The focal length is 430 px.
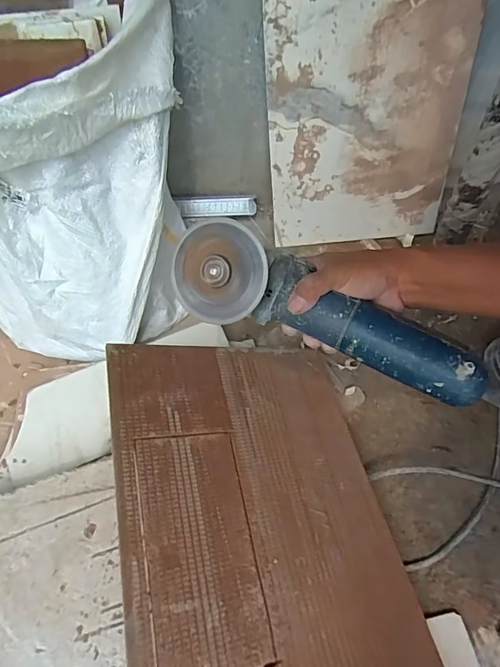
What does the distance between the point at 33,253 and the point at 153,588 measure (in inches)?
15.28

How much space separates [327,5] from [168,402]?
0.49m

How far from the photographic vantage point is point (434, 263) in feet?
1.25

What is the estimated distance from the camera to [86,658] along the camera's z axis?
405 mm

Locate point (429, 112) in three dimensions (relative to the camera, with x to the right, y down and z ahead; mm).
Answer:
(246, -309, 576)

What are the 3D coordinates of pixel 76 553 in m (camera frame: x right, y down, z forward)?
(-0.173, 0.213, 0.441)

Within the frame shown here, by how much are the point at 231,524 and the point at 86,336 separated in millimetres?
323

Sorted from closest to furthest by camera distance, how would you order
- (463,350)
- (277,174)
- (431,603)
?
1. (463,350)
2. (431,603)
3. (277,174)

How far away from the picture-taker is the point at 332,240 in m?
0.72

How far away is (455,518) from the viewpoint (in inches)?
21.06

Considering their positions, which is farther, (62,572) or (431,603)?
(431,603)

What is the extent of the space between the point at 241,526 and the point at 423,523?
0.24 metres

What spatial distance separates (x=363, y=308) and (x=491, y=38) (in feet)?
1.44

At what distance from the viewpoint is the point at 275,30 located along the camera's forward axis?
0.49 meters

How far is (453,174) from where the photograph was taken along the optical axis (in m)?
0.73

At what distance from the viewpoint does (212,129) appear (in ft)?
2.07

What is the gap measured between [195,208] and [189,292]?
36.7 cm

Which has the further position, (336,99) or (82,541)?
(336,99)

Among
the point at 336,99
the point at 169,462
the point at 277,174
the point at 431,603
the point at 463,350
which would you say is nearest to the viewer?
the point at 463,350

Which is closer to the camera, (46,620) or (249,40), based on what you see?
(46,620)

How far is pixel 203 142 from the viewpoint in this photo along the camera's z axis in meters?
0.65

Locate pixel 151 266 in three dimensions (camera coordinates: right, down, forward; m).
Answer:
(-0.129, -0.090, 0.544)

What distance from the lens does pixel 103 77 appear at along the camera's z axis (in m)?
0.41
